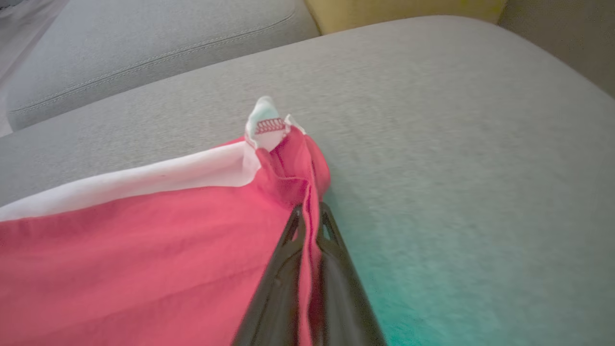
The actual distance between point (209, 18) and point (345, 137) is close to 0.36m.
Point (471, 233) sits 0.12m from the camera.
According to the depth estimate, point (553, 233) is 0.11m from the camera.
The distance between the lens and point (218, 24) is 0.36m.
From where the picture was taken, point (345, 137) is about 0.16m away.
